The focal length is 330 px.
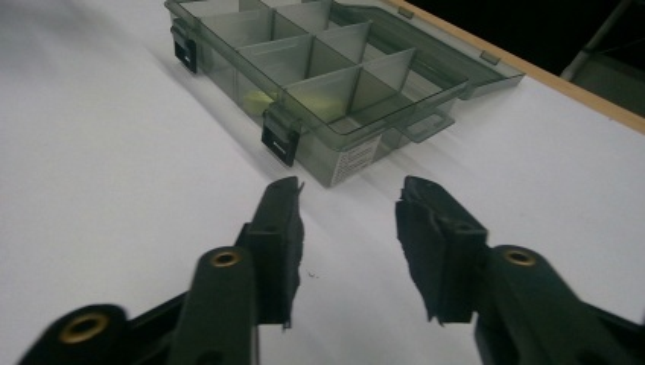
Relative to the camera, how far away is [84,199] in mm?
163

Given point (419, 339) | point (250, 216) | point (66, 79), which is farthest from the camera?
point (66, 79)

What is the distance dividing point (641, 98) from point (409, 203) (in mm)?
1737

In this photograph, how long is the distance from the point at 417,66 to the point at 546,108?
151 millimetres

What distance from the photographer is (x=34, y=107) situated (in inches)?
7.88

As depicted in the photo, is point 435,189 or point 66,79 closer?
point 435,189

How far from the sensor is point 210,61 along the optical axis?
23.3 cm

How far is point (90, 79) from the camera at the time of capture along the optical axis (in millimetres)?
227

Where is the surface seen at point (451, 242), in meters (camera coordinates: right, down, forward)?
(0.028, 0.013, 0.071)

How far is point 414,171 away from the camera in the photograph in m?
0.22

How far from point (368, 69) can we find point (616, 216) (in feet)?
0.65

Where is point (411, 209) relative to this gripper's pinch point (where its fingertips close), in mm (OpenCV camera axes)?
(16, 1, -22)

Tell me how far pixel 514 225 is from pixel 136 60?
292mm

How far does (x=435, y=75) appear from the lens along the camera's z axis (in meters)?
0.25

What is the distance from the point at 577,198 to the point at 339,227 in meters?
0.18

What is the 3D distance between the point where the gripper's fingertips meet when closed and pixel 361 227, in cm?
7.2

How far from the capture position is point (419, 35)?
375 millimetres

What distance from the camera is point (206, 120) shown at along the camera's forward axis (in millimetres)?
219

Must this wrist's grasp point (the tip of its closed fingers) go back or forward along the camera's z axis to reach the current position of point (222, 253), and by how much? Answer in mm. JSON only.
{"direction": "back", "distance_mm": 42}

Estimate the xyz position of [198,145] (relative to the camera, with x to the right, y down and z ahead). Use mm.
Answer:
(-76, -23, 202)

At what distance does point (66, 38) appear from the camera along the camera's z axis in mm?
256

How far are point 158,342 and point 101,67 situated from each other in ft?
0.81

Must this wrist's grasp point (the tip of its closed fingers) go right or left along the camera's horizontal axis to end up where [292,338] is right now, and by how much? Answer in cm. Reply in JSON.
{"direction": "left", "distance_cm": 2.1}

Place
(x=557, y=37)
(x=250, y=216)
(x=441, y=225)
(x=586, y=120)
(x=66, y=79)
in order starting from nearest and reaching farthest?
(x=441, y=225) → (x=250, y=216) → (x=66, y=79) → (x=586, y=120) → (x=557, y=37)

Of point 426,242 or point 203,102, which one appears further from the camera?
point 203,102

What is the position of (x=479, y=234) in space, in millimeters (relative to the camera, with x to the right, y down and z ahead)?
(34, 11, 70)

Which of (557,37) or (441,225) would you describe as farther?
(557,37)
